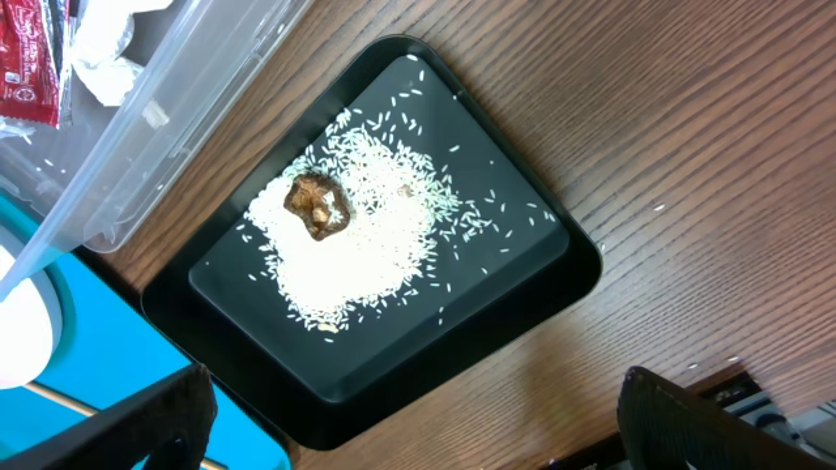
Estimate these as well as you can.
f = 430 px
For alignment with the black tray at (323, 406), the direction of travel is left.
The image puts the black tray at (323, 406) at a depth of 36.0 cm.
